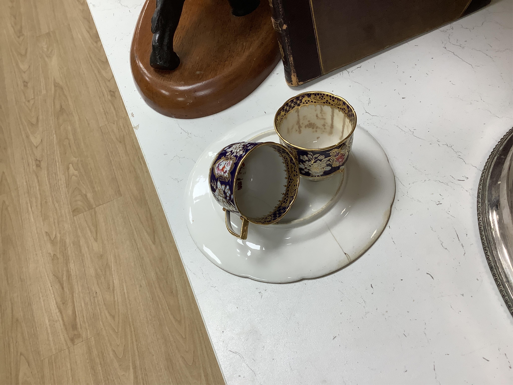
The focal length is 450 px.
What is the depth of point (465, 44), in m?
0.573
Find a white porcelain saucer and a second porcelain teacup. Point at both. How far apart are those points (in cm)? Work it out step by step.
White porcelain saucer: pixel (307, 223), depth: about 45.9 cm
Second porcelain teacup: pixel (254, 183), depth: about 46.4 cm
Offset in the image plane: about 6.8 cm
Depth offset = 46.4 - 45.9 = 0.5 cm
Straight-line distance = sqrt(offset in the image plane^2 + depth offset^2) = sqrt(6.8^2 + 0.5^2) = 6.8 cm
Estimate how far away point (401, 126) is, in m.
0.527
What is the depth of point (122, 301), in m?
0.545
